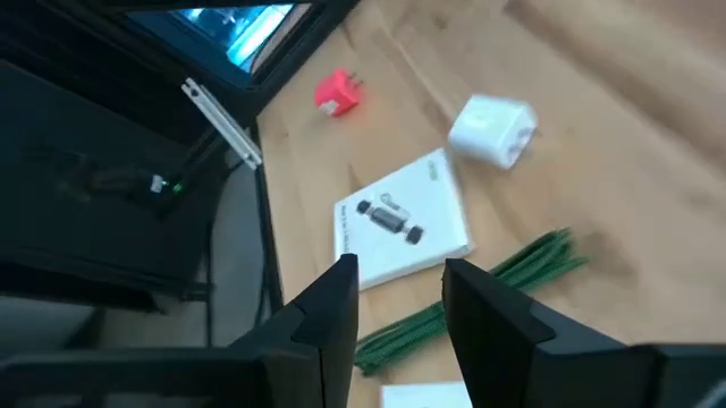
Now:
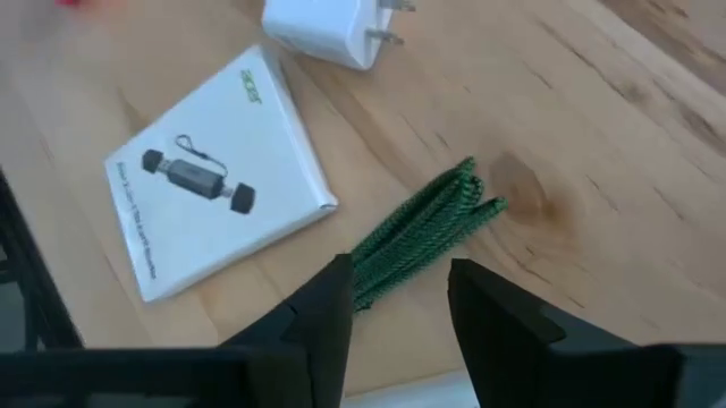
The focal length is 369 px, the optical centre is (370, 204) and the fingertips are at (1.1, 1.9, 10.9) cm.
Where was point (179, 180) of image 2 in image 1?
[378, 220]
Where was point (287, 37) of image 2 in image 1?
[461, 146]
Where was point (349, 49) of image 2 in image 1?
[498, 156]
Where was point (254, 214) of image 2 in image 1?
[419, 245]
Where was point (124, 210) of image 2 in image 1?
[339, 233]
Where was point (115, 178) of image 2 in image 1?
[338, 214]
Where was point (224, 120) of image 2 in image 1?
[413, 188]
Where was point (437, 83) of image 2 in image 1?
[553, 181]
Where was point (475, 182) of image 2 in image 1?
[569, 244]
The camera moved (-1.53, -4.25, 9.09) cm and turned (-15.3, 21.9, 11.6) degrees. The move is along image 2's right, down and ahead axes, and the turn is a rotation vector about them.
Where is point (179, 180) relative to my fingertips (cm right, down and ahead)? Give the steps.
Same point in image 1: (378, 220)
Lens distortion: small
With the camera's turn undone = (378, 220) rotated by (15.3, -21.9, -11.6) degrees = (222, 130)
Shift in y = 130 - 180 = -50 px
Pixels from centre = 130 - 204 = -74 px
Depth = (focal length · move down - pixels from centre · move ahead) / shift = (369 · (-4.25) - (-74) · 9.09) / (-50) = (-1568.25 - (-672.66)) / (-50) = -895.59 / (-50) = 17.9 cm
Right of the camera = (x - centre x) · depth / focal length = (179 - 370) · 17.9 / 369 = -9.3 cm
Down from the camera = (y - centre y) · depth / focal length = (180 - 204) · 17.9 / 369 = -1.2 cm
From the fingertips = (right, down, depth) - fingertips = (-9.3, -1.2, 17.9) - (1.1, 1.9, 10.9) = (-10.4, -3.1, 7.0) cm
Between the fingers? no
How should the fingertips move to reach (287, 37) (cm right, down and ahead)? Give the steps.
Same point in image 1: (461, 146)
Lens distortion: small
With the camera's turn undone = (461, 146) rotated by (15.3, -21.9, -11.6) degrees = (294, 35)
Shift in x = 294 - 287 = 7 px, too small to triangulate
Depth by eye ≈ 15.5 cm
Right of the camera = (x - centre x) · depth / focal length = (287 - 370) · 15.5 / 369 = -3.5 cm
Down from the camera = (y - centre y) · depth / focal length = (37 - 204) · 15.5 / 369 = -7.0 cm
From the fingertips = (right, down, depth) - fingertips = (-3.5, -7.0, 15.5) - (1.1, 1.9, 10.9) = (-4.6, -8.9, 4.6) cm
Between the fingers? no
